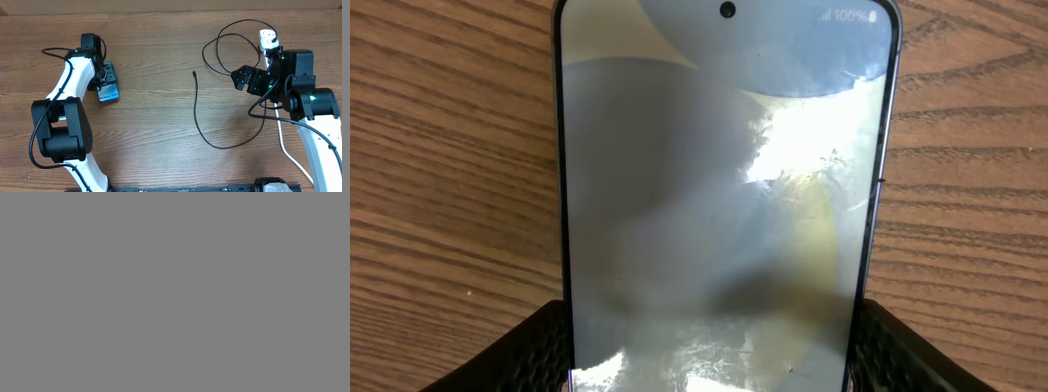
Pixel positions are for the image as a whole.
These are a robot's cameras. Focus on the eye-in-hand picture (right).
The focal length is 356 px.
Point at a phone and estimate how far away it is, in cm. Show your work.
Position in the image: (721, 164)
Opposite edges: (561, 195), (878, 195)
Span in pixels = 878 - 561 = 317 px
Actual span ~ 7.3 cm
Distance from the camera = focal length * actual span / span in pixels = 356 * 7.3 / 317 = 8.2 cm
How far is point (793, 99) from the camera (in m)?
0.08
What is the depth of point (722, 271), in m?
0.09
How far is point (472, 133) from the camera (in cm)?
12.4
